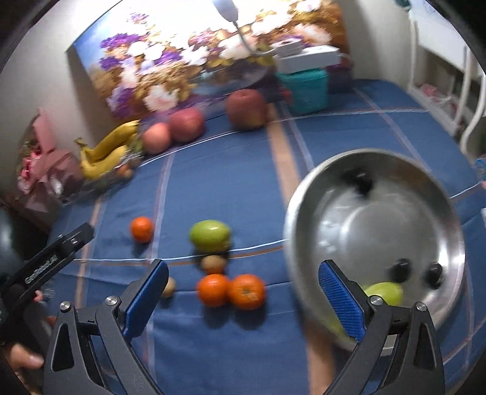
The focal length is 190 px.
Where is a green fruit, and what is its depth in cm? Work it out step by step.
Position in the image: (210, 236)
Endpoints: (210, 219), (210, 253)
Apparent size = 253 - 219 = 34 px
Real size ~ 3.8 cm
Depth = focal length * real size / apparent size = 190 * 3.8 / 34 = 21.2 cm
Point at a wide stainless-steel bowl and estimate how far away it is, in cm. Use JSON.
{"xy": [365, 239], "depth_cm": 17.4}
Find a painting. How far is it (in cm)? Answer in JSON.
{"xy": [159, 58], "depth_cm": 26.3}
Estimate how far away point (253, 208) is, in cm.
23.1
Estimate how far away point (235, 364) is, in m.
0.144
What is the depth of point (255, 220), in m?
0.223
